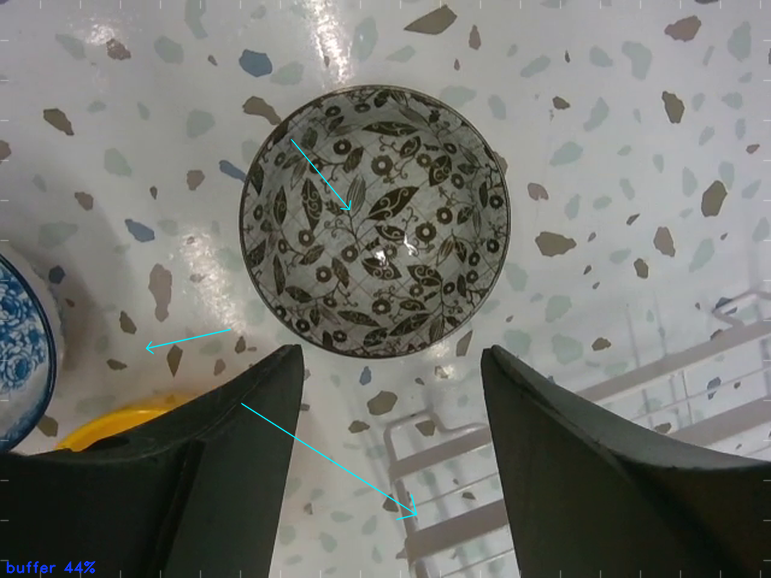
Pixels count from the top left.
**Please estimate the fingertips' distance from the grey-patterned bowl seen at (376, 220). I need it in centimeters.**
Around 12 centimetres.

